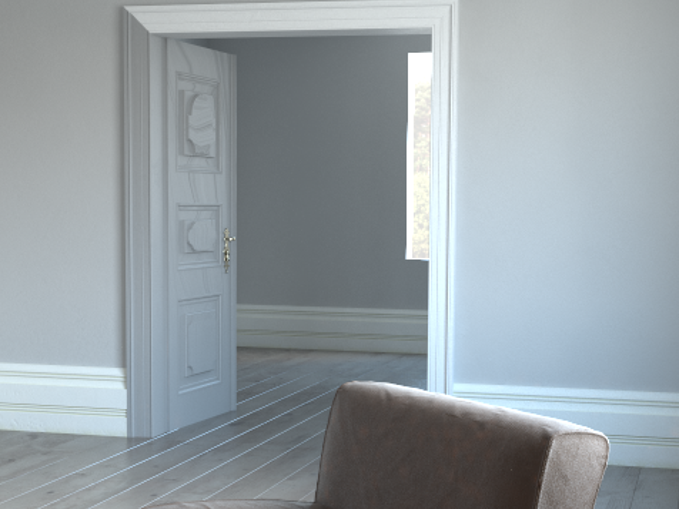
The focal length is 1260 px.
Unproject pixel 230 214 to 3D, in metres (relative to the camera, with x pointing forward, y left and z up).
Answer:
(7.39, 0.63, 0.23)

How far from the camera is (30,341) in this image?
6.79 meters

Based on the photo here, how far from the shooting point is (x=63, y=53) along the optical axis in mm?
6669

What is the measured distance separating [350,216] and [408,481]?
7.77 m

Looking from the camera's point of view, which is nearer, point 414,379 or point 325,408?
point 325,408

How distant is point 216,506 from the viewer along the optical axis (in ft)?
9.37

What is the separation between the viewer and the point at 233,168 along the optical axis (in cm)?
740

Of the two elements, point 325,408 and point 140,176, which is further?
point 325,408

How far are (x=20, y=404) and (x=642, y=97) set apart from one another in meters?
3.58

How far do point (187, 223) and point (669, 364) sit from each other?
2.68 meters

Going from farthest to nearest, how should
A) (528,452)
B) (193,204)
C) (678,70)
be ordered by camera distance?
(193,204) > (678,70) > (528,452)

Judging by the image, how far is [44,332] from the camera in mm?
6769

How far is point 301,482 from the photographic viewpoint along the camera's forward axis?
5536mm

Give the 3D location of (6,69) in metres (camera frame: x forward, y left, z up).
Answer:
(6.77, 1.73, 0.96)

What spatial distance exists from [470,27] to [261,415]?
8.45 feet

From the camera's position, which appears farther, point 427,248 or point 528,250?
point 427,248

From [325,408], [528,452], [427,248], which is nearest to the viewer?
[528,452]

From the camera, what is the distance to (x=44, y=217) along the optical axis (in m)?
6.74

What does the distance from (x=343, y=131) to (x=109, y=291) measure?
417 centimetres

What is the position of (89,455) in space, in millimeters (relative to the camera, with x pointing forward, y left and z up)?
(6129, 1201, -970)

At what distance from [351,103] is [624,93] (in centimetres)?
474

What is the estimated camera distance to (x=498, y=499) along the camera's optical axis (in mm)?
2486

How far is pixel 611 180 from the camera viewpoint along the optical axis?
5896mm
